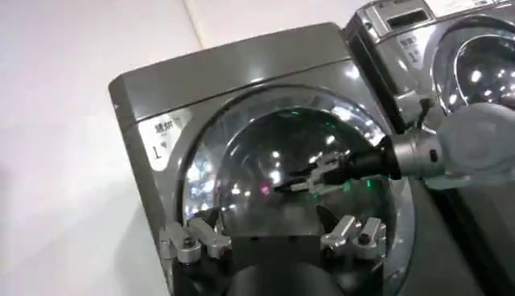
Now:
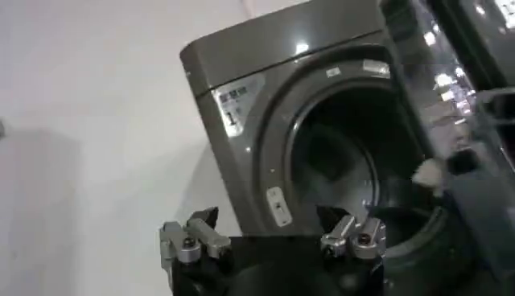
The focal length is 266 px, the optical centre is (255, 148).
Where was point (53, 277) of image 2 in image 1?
out of view
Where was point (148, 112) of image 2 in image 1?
[94, 139]
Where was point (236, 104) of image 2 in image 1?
[162, 138]
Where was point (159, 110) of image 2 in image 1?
[107, 138]
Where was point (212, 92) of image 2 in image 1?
[138, 125]
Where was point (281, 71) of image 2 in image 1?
[208, 106]
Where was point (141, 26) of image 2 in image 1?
[93, 53]
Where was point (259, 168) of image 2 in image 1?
[182, 203]
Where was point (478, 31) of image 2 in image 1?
[393, 75]
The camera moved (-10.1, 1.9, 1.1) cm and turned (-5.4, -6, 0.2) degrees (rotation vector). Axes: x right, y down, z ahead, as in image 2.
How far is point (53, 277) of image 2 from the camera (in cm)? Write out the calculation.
Match in image 1: out of view, so can't triangulate
Depth by eye ≈ 116.7 cm
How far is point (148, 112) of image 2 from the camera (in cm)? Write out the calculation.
Match in image 1: (94, 139)
Lens distortion: small
Without the rotation = (94, 139) rotated by (5.4, 6, -0.2) degrees = (129, 115)
Disparity in x = 129 − 148 = -19 px
Pixels from centre = 129 − 255 = -126 px
Depth = (focal length × move right − pixels from centre × move ahead) / disparity = (266 × (-10.1) − (-126) × 1.1) / (-19) = (-2686.6 − (-138.6)) / (-19) = -2548 / (-19) = 134.1 cm
